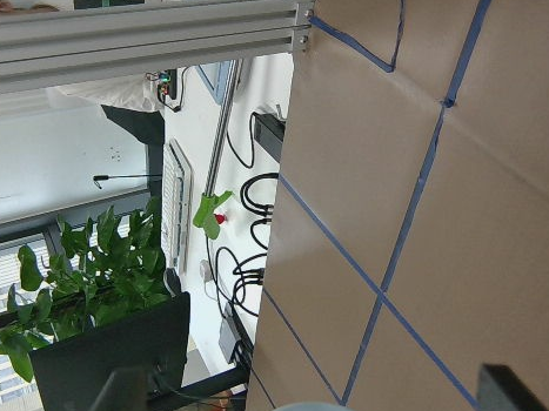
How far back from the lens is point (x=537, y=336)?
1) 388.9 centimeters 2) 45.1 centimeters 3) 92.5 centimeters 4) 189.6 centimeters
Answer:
2)
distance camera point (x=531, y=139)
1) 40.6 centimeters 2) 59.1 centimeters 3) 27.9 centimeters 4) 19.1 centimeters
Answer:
1)
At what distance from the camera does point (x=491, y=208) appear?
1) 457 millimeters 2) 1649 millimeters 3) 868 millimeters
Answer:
1)
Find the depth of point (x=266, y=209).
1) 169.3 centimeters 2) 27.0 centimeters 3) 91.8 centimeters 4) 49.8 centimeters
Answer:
3)
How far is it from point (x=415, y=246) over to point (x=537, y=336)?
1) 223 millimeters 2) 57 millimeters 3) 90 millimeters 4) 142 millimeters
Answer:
4)
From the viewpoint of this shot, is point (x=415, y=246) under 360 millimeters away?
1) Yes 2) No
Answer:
2)
